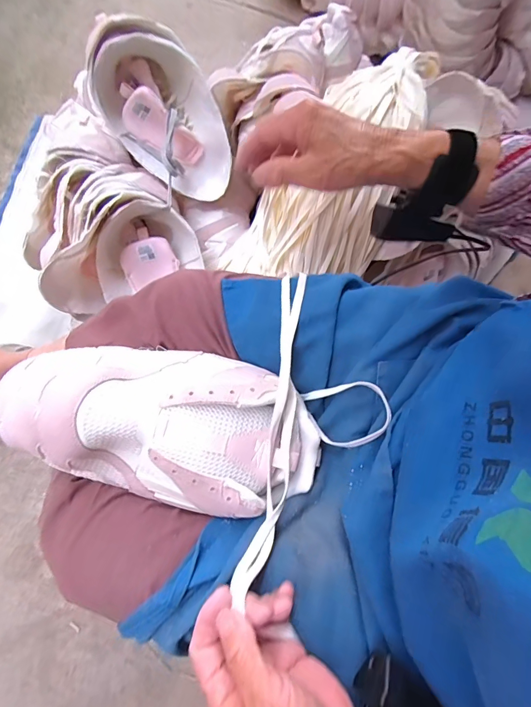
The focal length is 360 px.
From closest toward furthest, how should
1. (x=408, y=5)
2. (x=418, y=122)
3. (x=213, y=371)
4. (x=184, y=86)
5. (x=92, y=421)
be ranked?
(x=92, y=421) < (x=213, y=371) < (x=418, y=122) < (x=184, y=86) < (x=408, y=5)

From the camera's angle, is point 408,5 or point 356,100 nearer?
point 356,100

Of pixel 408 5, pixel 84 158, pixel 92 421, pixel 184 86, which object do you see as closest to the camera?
pixel 92 421

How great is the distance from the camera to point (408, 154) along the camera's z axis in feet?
0.90

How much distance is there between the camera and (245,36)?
3.201 ft

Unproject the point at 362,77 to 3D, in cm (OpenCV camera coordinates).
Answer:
(13.3, -37.9, 50.1)

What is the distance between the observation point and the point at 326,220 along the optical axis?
0.53 m

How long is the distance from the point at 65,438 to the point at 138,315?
15.2cm

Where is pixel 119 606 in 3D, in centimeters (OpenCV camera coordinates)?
(-11.7, 20.3, 29.2)

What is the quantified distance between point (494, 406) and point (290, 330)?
0.581 feet

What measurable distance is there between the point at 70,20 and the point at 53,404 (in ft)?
3.99

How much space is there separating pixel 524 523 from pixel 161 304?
0.33m

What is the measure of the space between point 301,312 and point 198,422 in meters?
0.15

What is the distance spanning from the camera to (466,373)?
0.949 ft

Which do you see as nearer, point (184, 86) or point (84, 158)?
point (184, 86)

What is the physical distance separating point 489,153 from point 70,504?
1.514 feet

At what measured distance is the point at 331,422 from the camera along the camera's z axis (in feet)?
1.22

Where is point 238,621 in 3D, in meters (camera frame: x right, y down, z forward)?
(-0.018, 0.179, 0.244)

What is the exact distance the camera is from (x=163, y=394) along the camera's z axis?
306mm

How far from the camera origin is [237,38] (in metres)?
0.98

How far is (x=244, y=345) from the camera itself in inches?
14.50

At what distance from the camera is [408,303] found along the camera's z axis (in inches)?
14.38

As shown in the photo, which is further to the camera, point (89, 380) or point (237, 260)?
point (237, 260)
